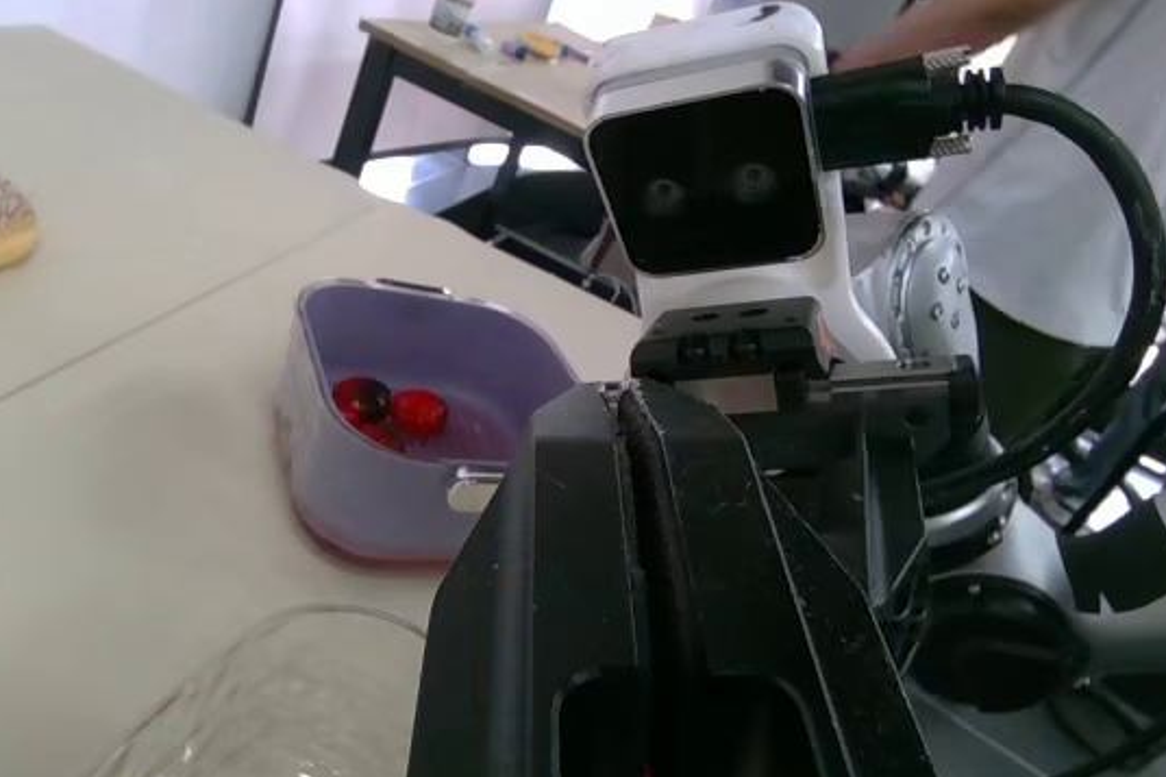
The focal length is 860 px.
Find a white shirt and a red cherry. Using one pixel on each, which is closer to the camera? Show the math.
White shirt: at (1134, 51), depth ≈ 85.9 cm
Red cherry: at (418, 412), depth ≈ 45.6 cm
Depths: 45.6 < 85.9
Closer to the camera: red cherry
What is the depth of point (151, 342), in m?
0.457
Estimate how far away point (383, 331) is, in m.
0.478
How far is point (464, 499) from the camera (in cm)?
36.6
